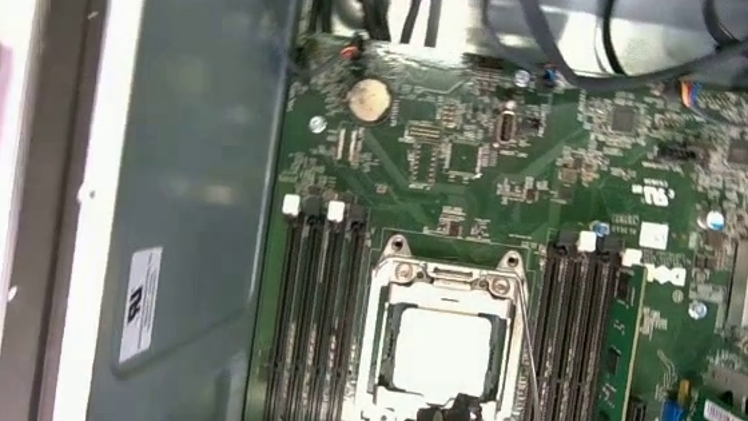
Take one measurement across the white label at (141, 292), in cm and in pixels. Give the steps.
Physical size ≈ 3.1 cm
Opposite edges: (133, 357), (147, 249)
Size in the image = √((147 - 133)² + (357 - 249)²) = 109 px
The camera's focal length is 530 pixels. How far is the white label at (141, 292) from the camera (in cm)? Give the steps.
Distance = focal length · physical size / size in the image = 530 · 3.1 / 109 = 15.1 cm
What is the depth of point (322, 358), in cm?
25.6
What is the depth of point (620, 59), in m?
0.272
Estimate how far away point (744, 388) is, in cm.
21.2
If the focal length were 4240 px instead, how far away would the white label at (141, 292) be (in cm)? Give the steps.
Distance = focal length · physical size / size in the image = 4240 · 3.1 / 109 = 120.6 cm
